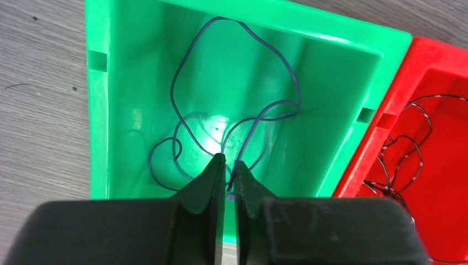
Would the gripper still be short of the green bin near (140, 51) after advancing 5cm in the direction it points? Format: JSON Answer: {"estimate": false}
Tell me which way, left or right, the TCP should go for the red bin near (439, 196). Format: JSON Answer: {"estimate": "right"}
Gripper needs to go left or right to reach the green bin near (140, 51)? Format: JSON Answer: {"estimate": "left"}
